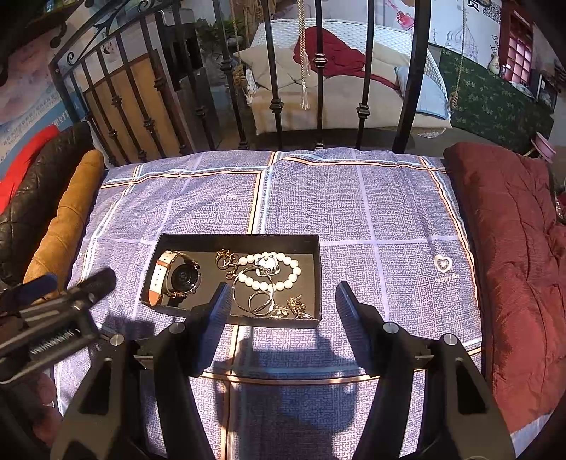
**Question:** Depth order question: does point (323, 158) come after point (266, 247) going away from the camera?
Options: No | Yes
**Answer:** Yes

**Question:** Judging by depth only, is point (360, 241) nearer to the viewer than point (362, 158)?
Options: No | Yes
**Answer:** Yes

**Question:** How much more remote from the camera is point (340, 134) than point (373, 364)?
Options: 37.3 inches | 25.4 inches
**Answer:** 37.3 inches

